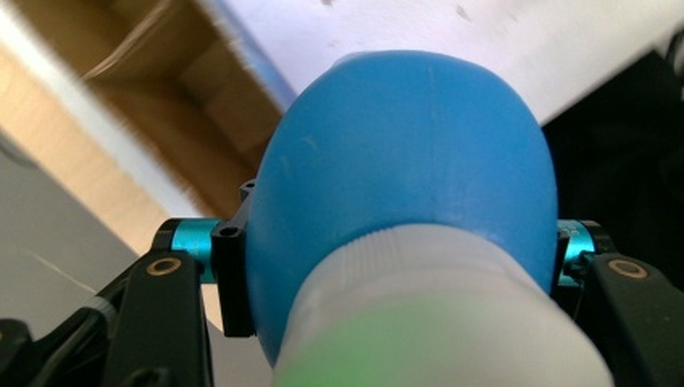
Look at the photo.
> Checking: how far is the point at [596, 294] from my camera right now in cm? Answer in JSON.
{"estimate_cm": 8.0}
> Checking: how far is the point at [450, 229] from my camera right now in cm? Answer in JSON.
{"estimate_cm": 7.4}
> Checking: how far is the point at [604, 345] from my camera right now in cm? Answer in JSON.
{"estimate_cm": 7.3}
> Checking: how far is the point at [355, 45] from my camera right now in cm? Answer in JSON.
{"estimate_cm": 38.6}
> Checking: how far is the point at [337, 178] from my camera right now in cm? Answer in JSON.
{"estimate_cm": 8.1}
